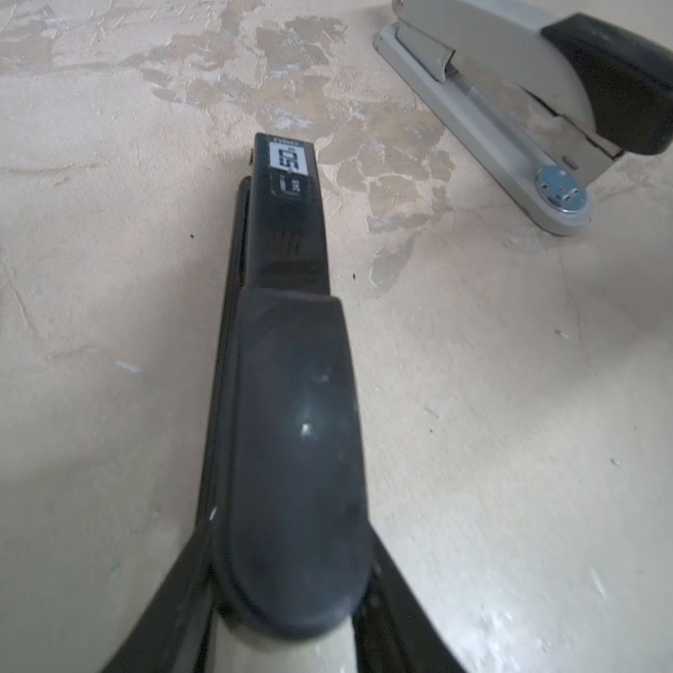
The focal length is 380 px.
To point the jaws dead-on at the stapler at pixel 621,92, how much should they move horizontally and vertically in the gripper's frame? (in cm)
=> Move the gripper 13.7 centimetres to the right and 9.8 centimetres up.
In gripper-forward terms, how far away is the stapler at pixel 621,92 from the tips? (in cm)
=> 11.0 centimetres from the fingertips.
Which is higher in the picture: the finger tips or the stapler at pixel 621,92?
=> The stapler at pixel 621,92 is higher in the picture.
